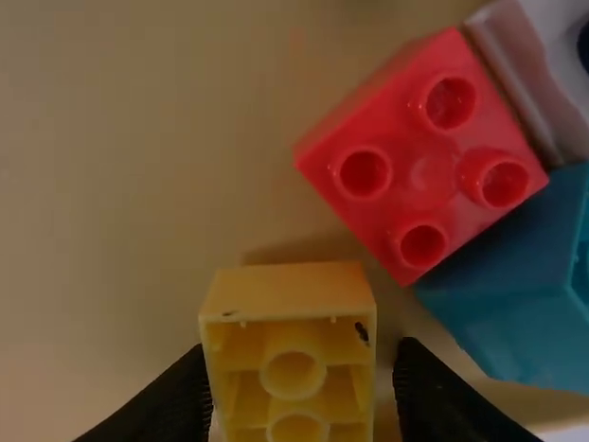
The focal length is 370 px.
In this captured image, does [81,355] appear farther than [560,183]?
Yes

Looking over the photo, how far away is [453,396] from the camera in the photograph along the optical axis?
6.3 cm

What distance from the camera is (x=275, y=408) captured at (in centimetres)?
7.4

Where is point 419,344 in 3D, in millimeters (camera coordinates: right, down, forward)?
(30, 29, 86)

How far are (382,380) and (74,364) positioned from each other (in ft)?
0.271

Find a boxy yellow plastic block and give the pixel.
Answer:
[288, 288]

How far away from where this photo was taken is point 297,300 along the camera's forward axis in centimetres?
7.0

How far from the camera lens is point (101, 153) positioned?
0.080 meters

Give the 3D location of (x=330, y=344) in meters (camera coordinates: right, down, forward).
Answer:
(0.007, 0.024, 0.072)

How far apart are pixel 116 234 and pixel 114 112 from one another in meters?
0.027

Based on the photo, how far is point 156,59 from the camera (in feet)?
0.242

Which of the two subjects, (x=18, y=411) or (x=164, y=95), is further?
(x=18, y=411)

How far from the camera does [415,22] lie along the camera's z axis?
0.233 feet

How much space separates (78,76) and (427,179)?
70mm

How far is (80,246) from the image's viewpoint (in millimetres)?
87

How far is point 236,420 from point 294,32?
0.079 m

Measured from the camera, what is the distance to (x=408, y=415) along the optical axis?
0.273 ft
